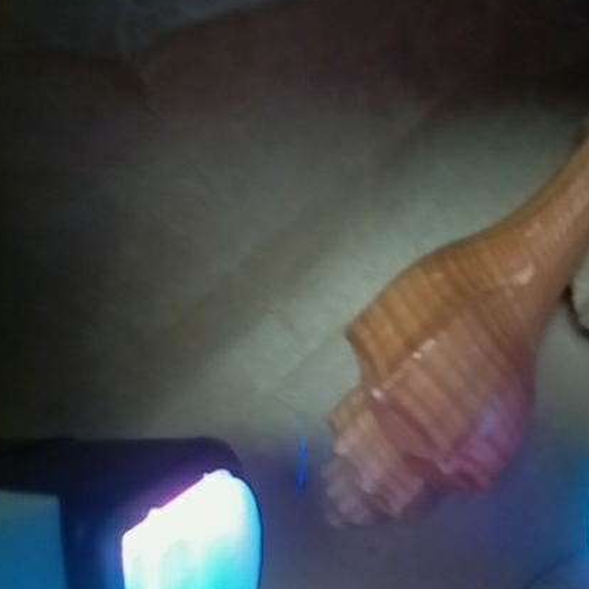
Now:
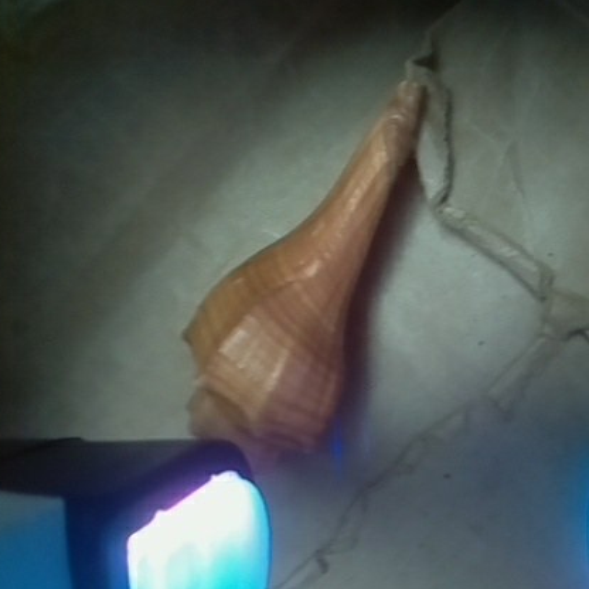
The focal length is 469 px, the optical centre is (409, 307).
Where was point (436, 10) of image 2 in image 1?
[583, 94]
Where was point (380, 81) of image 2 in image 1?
[516, 162]
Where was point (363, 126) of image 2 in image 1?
[493, 210]
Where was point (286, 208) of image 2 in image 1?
hidden
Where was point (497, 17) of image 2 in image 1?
out of view
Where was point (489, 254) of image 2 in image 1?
out of view
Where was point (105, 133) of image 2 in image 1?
[206, 189]
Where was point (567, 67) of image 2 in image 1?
out of view
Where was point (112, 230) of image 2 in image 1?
[192, 301]
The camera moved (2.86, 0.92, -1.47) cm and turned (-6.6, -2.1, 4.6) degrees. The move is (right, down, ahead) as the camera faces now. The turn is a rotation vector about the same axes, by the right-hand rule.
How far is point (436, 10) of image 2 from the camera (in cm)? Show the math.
In image 1: (583, 94)
Lens distortion: too large to triangulate
Estimated depth ~ 10.1 cm
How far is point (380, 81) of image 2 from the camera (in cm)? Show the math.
In image 1: (516, 162)
Lens distortion: small
Corrected for the turn = (516, 162) rotated by (6.6, 2.1, -4.6) degrees = (525, 89)
Disparity in x = 525 - 380 = 145 px
Pixels from centre = 525 - 409 = 116 px
Depth = (focal length * move right - pixels from centre * move ahead) / disparity = (469 * 2.86 - 116 * (-1.47)) / 145 = (1341.34 - (-170.52)) / 145 = 1511.86 / 145 = 10.4 cm
